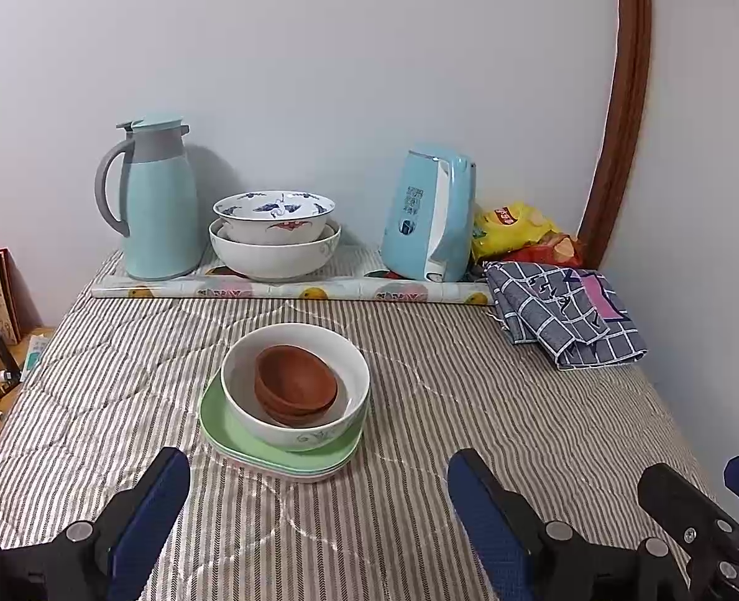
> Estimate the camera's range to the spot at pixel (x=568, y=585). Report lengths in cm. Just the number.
5.4
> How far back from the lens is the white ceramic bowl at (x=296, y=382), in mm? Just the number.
322
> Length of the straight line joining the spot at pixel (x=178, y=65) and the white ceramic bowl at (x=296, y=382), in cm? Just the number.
54.2
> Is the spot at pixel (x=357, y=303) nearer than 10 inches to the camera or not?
No
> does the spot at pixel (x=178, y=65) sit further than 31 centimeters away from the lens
Yes
